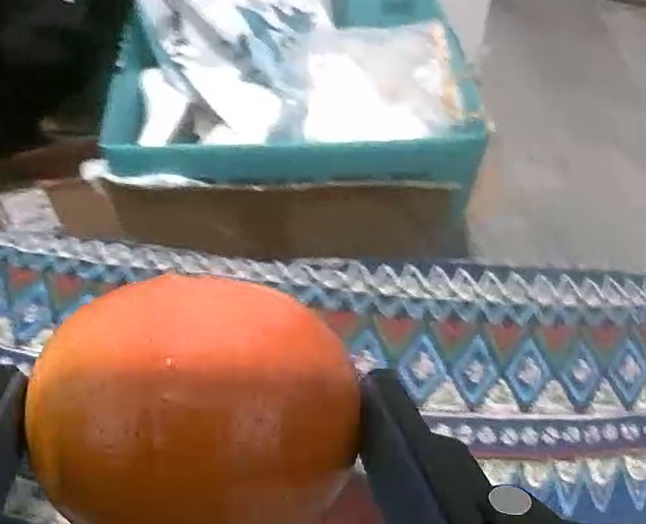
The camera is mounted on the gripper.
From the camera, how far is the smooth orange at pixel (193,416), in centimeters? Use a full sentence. The smooth orange at pixel (193,416) sits 9.4 cm from the camera.
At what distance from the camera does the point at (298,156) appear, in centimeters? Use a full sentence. Measured from the camera, the point at (298,156) is 51.9 cm away.
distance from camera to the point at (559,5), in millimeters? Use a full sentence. The point at (559,5) is at a depth of 1430 mm.
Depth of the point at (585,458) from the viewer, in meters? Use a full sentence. The point at (585,458) sits 0.340 m from the camera.
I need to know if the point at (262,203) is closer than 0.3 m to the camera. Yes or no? No
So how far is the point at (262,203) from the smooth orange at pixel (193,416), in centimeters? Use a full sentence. Measured point to point, the point at (262,203) and the smooth orange at pixel (193,416) are 47.4 cm apart.
